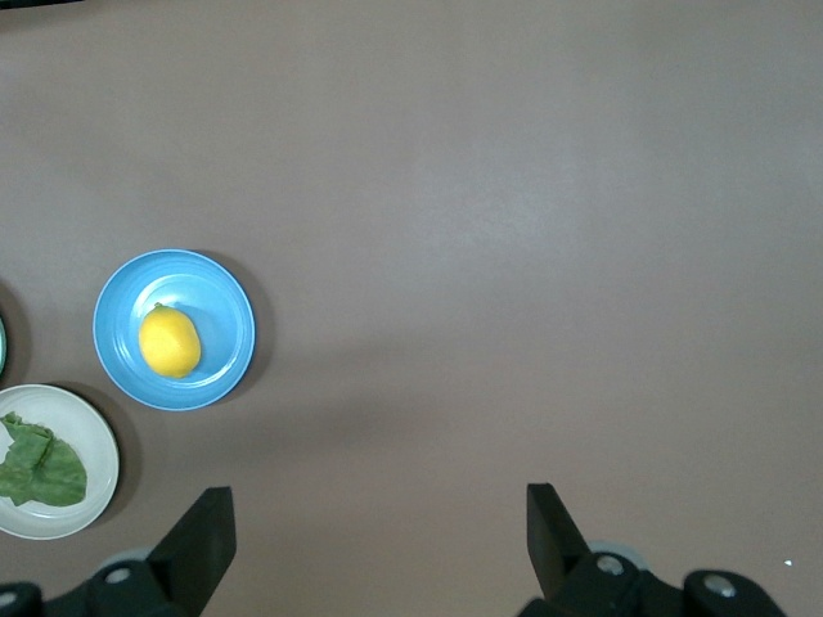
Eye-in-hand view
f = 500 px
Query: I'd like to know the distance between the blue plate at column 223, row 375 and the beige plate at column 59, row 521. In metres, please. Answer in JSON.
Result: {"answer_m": 0.292}
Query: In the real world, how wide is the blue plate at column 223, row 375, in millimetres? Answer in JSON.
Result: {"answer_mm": 199}
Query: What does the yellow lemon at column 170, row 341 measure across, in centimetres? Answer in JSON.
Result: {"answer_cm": 7.8}
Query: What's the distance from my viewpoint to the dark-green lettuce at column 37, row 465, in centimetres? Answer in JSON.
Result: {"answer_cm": 62.7}
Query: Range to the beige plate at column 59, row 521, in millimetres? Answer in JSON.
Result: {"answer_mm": 635}
